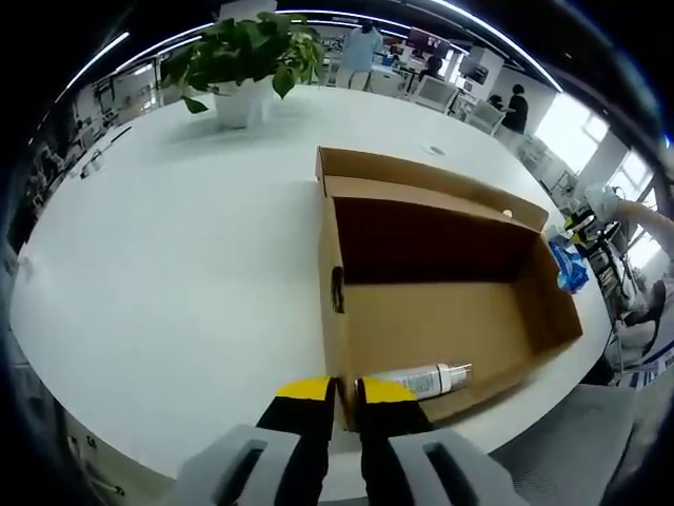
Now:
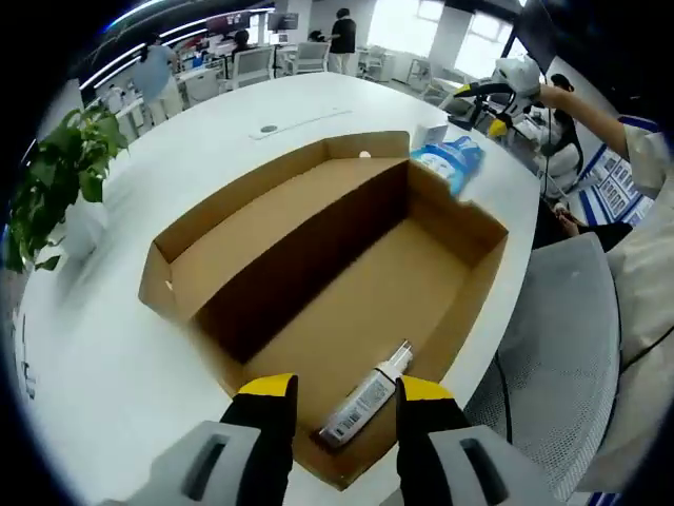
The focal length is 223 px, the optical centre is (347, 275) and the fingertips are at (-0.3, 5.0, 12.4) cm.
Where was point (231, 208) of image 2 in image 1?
[387, 176]
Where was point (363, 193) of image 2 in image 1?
[498, 230]
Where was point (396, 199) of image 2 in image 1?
[515, 258]
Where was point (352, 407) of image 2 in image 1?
[396, 381]
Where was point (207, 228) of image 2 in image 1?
[361, 176]
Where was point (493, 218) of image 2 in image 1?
[577, 318]
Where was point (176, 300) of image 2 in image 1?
[323, 186]
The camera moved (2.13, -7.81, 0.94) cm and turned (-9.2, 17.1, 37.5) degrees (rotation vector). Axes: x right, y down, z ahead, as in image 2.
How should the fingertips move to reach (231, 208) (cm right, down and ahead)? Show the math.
Same point in image 1: (387, 176)
Lens distortion: noticeable, but triangulation still works here
Without the rotation = (387, 176) rotated by (9.2, -17.1, -37.5) degrees = (235, 145)
Shift in y = 145 - 208 = -63 px
Pixels from centre = 145 - 275 = -130 px
Depth = (focal length * move down - pixels from centre * move ahead) / shift = (223 * (-7.81) - (-130) * 0.94) / (-63) = (-1741.63 - (-122.2)) / (-63) = -1619.43 / (-63) = 25.7 cm
Right of the camera ~ -15.5 cm
Down from the camera ~ -8.9 cm
From the fingertips = (right, down, depth) - fingertips = (-15.5, -8.9, 25.7) - (-0.3, 5.0, 12.4) = (-15.2, -13.9, 13.3) cm
Between the fingers? no
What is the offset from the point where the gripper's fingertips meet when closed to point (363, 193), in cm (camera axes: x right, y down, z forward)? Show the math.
Same point in image 1: (498, 230)
Lens distortion: too large to triangulate
Depth by eye ~ 21.4 cm
Right of the camera ~ 1.6 cm
Down from the camera ~ -8.3 cm
From the fingertips = (right, down, depth) - fingertips = (1.6, -8.3, 21.4) - (-0.3, 5.0, 12.4) = (1.9, -13.3, 9.0) cm
Between the fingers? no
